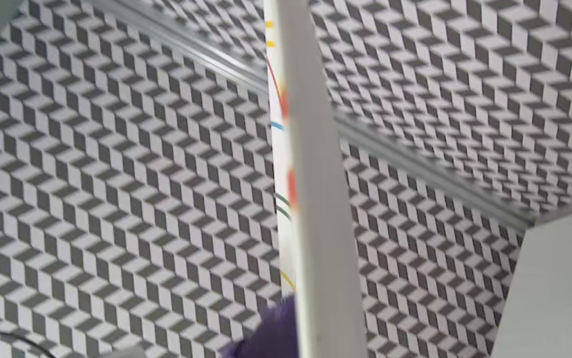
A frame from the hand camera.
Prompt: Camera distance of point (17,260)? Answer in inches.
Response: Estimated at 26.7 inches.

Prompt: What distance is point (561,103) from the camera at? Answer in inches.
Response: It's 20.9 inches away.

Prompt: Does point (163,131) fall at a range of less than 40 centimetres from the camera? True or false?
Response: false

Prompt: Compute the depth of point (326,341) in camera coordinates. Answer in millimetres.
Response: Estimated at 71 millimetres.

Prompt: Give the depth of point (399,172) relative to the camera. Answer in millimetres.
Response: Close to 783 millimetres.

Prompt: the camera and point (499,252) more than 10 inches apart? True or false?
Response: true

